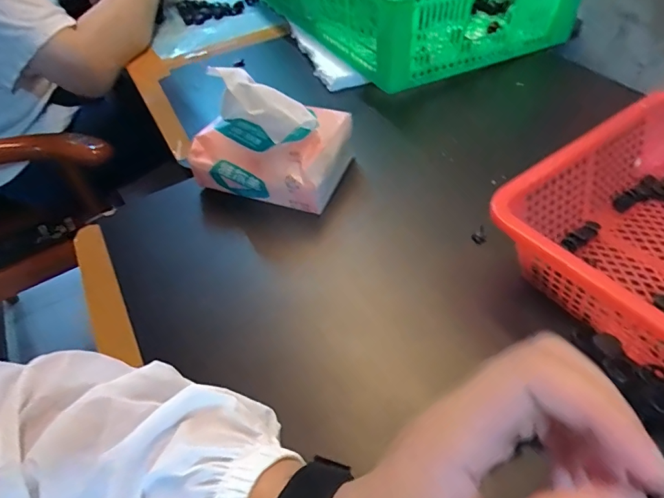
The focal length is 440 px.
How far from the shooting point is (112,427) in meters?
0.22

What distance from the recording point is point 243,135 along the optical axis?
0.40m

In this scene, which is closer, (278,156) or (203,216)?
(278,156)

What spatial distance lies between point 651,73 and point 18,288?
3.450 ft

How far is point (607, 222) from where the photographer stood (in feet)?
1.19

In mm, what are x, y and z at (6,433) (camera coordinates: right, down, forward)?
(-164, 93, 222)

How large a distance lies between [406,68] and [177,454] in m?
0.45

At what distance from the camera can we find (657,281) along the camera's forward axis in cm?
32.3

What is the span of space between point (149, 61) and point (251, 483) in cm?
65.2

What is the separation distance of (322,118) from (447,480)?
1.105 feet

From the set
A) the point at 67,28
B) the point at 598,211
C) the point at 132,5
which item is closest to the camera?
the point at 598,211

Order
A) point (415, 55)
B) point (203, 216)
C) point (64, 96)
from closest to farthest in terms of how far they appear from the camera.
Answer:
point (203, 216) < point (415, 55) < point (64, 96)

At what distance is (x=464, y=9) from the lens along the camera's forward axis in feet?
1.59

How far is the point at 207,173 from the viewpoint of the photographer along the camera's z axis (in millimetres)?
425

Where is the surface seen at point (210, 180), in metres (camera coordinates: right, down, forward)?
(-0.119, -0.068, 0.433)

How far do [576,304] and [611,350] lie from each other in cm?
3.5

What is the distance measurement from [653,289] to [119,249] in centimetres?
47.6

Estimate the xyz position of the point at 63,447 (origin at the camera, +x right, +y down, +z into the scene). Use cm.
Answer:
(-13.3, 9.8, 21.8)

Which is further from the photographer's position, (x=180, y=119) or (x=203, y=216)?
(x=180, y=119)

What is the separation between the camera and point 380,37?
0.47 metres

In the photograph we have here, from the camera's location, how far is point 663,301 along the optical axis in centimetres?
30.4

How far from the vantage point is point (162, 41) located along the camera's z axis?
692 mm
